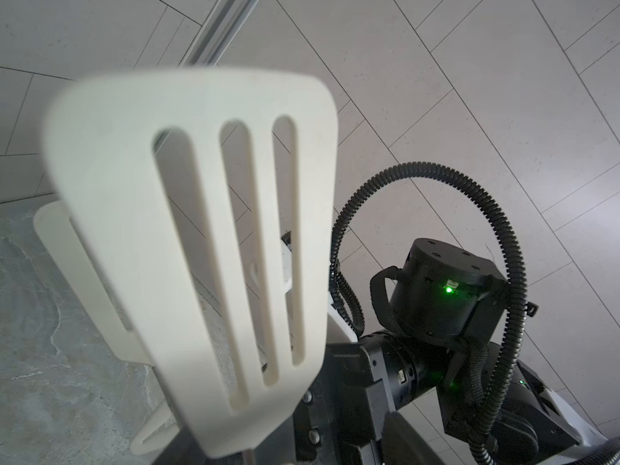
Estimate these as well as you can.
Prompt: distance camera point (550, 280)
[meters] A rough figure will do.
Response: 0.50 m

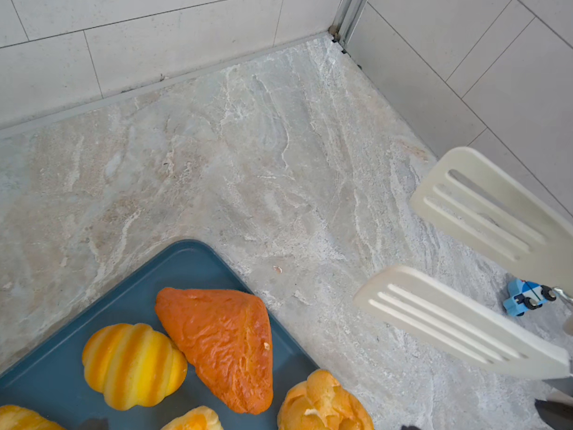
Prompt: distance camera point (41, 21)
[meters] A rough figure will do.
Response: 0.34 m

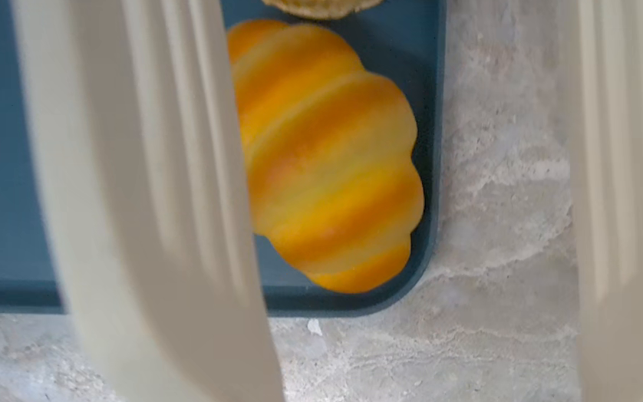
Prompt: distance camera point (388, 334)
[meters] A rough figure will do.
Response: 0.22 m

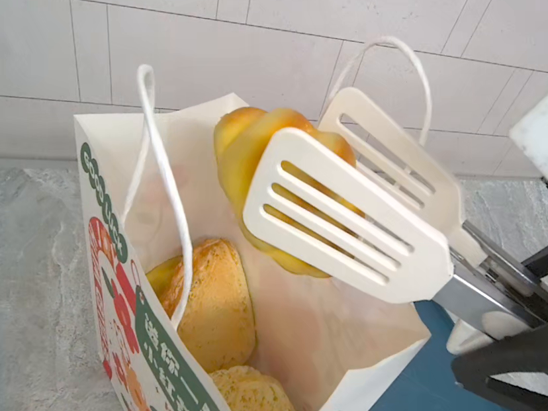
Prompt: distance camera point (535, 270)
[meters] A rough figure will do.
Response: 0.21 m

